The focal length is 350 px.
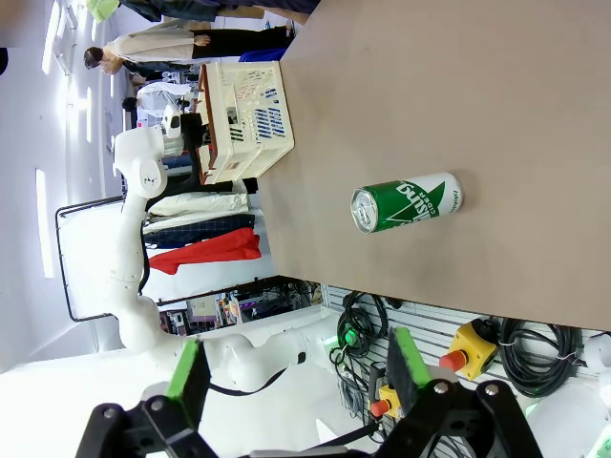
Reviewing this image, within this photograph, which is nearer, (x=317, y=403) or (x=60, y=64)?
(x=317, y=403)

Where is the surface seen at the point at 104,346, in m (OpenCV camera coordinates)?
(-2.530, 1.381, 3.698)

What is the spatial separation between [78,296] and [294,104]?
8.368 ft

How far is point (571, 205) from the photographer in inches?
10.14

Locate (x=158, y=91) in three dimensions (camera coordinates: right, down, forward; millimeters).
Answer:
(-2004, -2007, 4126)

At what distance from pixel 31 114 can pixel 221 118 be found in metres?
3.37

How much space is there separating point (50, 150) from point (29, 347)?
7.658 ft

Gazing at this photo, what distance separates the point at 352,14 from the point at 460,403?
604 mm

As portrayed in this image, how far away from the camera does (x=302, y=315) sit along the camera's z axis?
88.71 inches

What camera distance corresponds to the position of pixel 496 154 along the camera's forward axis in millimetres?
332

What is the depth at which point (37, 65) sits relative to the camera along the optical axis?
2646 mm

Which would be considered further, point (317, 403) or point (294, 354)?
point (317, 403)

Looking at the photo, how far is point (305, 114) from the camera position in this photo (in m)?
0.76

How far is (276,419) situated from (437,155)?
1949mm

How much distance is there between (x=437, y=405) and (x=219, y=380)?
3.075 ft

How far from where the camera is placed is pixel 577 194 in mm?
249

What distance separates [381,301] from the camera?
882 mm

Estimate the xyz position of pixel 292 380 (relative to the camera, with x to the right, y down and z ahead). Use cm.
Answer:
(-7.3, 88.1, 200.6)

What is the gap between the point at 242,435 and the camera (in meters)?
1.80

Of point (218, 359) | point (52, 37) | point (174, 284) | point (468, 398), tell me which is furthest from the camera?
point (52, 37)

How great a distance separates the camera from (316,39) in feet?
2.09

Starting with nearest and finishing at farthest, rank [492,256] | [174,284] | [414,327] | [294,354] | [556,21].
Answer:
[556,21] < [492,256] < [414,327] < [294,354] < [174,284]

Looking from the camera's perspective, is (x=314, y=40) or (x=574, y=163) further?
(x=314, y=40)
